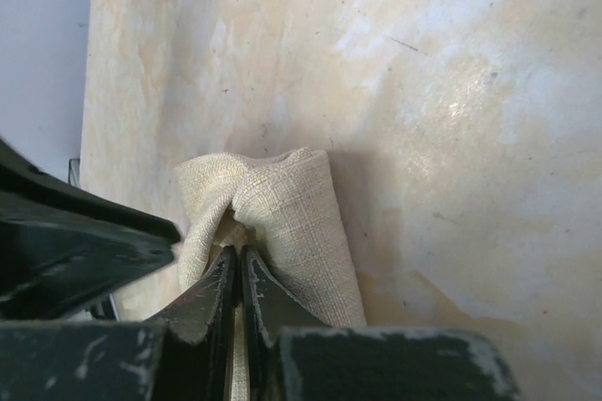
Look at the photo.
Hey, is the beige napkin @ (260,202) within 76mm of your fingertips right now? Write 1 for yes and 0 for no.
1

